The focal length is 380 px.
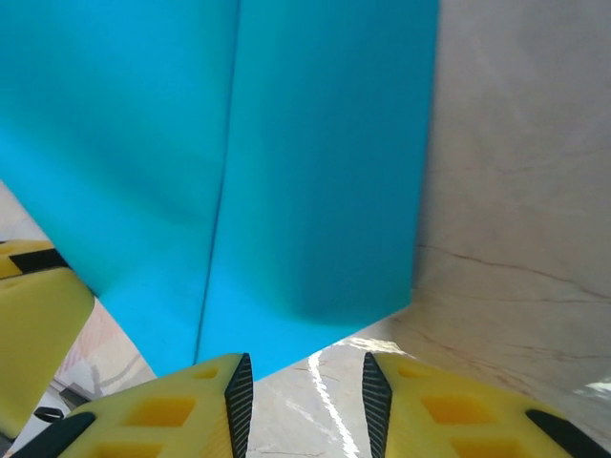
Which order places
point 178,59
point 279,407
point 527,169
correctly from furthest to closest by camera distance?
point 279,407 > point 178,59 > point 527,169

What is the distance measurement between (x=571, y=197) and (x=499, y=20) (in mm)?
28

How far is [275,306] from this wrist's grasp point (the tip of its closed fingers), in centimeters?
1.8

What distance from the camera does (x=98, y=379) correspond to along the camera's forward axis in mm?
326

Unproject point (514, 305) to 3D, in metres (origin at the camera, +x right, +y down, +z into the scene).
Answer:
(0.040, 0.014, 0.071)

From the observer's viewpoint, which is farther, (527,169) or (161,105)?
(161,105)

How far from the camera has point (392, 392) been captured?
6.8 centimetres

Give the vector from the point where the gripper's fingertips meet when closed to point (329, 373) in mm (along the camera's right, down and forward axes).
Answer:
(7, 10, 24)

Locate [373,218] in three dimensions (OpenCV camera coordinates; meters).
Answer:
(0.014, -0.002, 0.073)

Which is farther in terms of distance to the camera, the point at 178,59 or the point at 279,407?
the point at 279,407

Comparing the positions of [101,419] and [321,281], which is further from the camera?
[321,281]

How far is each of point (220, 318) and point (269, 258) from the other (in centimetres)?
3.5

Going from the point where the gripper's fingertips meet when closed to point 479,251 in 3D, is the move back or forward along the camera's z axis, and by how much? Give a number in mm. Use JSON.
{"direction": "back", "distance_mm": 24}

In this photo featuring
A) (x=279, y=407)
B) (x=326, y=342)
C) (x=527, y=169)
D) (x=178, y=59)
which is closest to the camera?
(x=527, y=169)

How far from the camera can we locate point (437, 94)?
6.0 cm

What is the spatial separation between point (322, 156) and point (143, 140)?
0.049m

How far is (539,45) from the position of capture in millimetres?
50

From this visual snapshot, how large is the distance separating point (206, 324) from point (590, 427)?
10.0 centimetres

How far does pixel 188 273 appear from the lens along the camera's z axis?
110 mm

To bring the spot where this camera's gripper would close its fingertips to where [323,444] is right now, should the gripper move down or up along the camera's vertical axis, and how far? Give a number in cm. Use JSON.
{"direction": "down", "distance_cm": 4.7}

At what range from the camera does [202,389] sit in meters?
0.070

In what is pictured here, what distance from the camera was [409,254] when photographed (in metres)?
0.077

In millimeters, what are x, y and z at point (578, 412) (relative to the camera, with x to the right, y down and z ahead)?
(55, 36, 74)

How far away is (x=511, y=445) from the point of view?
0.180ft

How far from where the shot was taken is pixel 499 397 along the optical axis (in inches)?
2.57

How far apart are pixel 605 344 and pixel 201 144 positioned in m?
0.088

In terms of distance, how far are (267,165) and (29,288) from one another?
0.078 m
